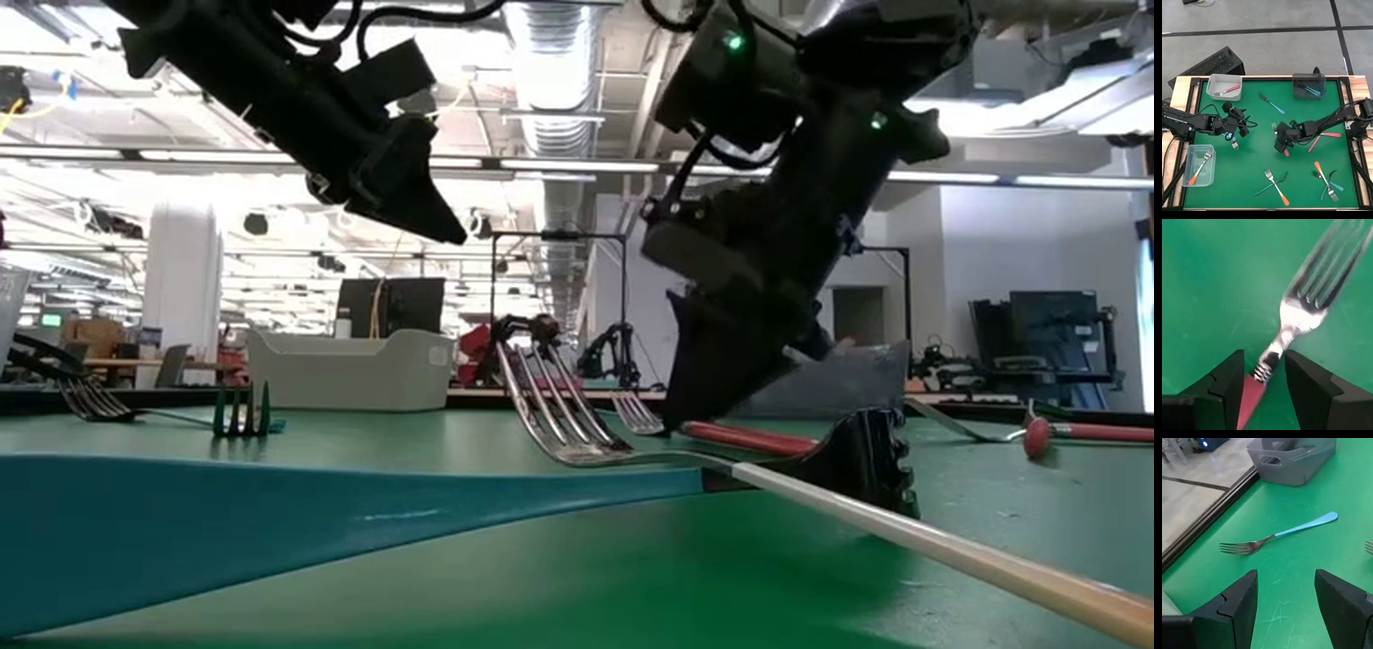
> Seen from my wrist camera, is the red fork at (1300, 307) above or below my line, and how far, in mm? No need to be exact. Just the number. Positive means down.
-25
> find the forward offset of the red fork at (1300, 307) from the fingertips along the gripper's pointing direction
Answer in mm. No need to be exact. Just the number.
16
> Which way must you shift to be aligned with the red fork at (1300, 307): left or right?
right
